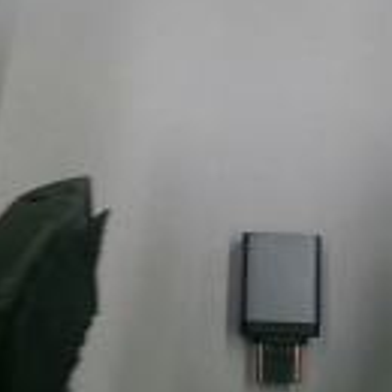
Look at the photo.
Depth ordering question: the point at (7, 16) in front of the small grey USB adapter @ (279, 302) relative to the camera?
no

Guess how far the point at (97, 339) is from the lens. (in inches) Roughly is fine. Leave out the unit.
5

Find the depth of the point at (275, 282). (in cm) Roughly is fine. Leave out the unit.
12

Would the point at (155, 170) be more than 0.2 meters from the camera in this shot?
no

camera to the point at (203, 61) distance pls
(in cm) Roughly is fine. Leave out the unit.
14

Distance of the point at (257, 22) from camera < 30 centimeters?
yes

